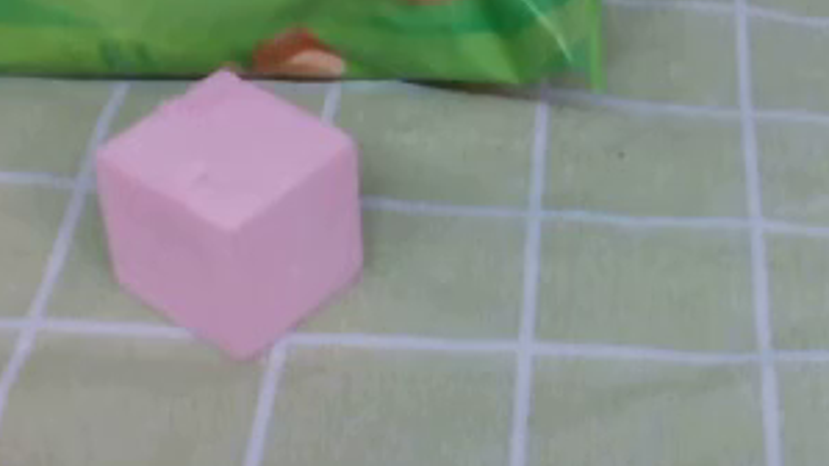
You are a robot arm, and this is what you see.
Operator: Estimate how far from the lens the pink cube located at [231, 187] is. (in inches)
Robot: That's 12.2 inches.
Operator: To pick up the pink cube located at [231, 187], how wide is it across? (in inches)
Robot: Around 2.1 inches, I'd say.
